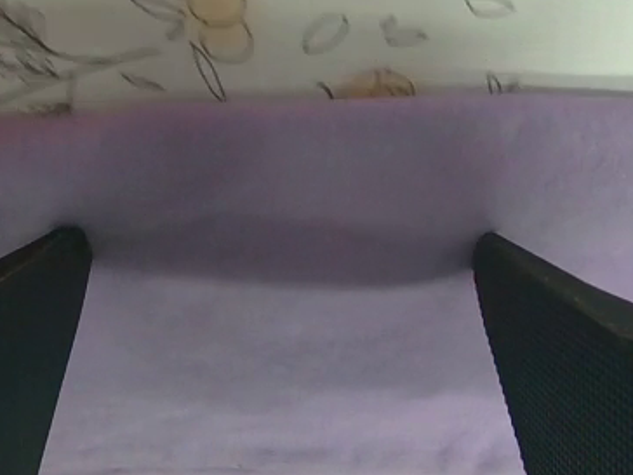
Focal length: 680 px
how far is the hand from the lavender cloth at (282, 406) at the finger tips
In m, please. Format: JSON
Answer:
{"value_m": 0.051}
